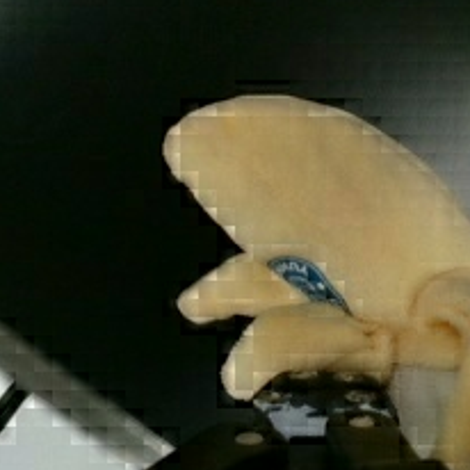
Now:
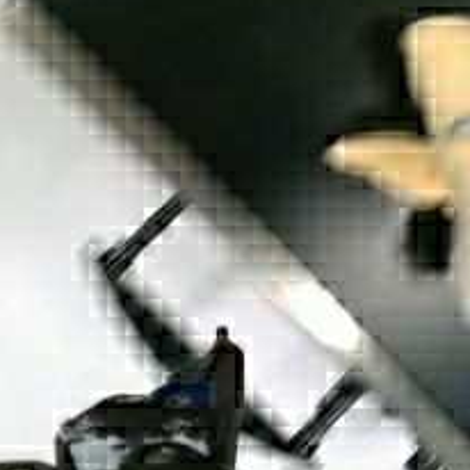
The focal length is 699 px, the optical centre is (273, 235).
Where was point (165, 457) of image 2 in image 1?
on the gripper
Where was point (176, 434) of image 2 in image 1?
on the gripper
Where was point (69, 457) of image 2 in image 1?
on the gripper
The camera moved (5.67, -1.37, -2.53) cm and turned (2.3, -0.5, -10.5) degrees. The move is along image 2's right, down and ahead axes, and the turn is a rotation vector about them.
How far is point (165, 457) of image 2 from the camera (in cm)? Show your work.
In image 1: it moves with the camera, so can't triangulate
Depth by eye: about 10.1 cm
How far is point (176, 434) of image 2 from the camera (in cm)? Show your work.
In image 1: it moves with the camera, so can't triangulate
Depth by eye: about 11.2 cm
